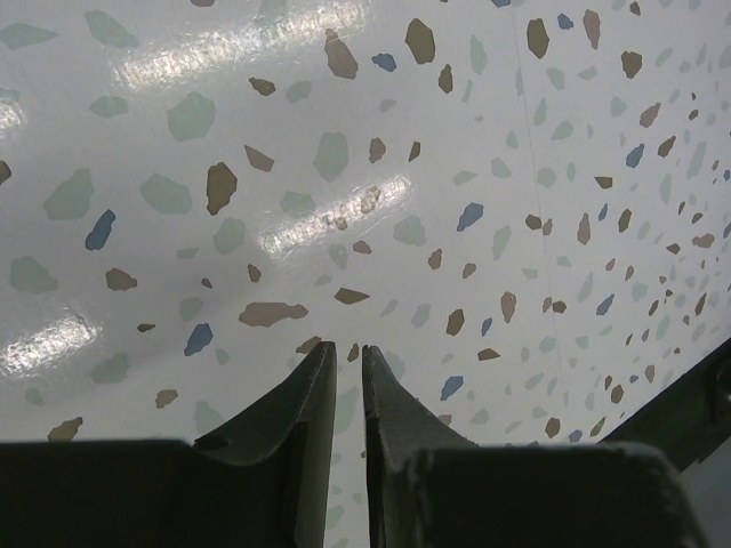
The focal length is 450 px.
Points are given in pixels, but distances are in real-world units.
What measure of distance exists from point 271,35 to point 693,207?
326mm

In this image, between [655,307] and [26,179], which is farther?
[655,307]

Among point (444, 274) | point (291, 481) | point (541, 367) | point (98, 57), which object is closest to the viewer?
point (291, 481)

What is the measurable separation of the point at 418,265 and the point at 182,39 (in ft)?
0.47

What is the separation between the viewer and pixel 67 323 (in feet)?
0.55

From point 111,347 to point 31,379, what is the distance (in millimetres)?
29

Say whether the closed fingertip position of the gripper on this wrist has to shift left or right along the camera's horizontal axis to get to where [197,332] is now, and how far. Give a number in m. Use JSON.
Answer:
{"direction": "left", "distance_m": 0.067}

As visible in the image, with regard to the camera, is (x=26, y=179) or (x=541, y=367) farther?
(x=541, y=367)

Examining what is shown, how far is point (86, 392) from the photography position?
17.6 centimetres

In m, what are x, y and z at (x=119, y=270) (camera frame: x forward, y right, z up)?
(0.170, -0.097, 0.003)

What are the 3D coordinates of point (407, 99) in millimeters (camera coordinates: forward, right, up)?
(204, 16, 82)

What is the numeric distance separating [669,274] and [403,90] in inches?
10.61

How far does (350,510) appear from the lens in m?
0.26

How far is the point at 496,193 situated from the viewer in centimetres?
24.2

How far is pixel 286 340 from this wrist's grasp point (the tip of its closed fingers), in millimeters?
70

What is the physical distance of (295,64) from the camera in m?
0.18

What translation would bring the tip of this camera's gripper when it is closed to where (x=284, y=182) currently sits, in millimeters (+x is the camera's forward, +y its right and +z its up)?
(41, -29, 65)

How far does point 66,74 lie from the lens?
0.481ft

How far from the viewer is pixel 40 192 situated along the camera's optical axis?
0.15 metres

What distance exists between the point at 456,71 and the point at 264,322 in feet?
0.49

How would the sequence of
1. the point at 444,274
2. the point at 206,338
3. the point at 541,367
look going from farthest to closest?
the point at 541,367 > the point at 444,274 > the point at 206,338

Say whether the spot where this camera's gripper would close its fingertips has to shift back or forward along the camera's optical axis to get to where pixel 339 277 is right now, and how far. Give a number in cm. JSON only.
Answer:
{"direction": "forward", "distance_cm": 6.5}

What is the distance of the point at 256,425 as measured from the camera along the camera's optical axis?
81mm

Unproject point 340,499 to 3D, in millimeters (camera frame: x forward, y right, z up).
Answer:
(252, -18, -127)

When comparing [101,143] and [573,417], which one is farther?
[573,417]

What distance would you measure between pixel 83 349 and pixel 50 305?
21mm

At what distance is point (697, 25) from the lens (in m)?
0.28
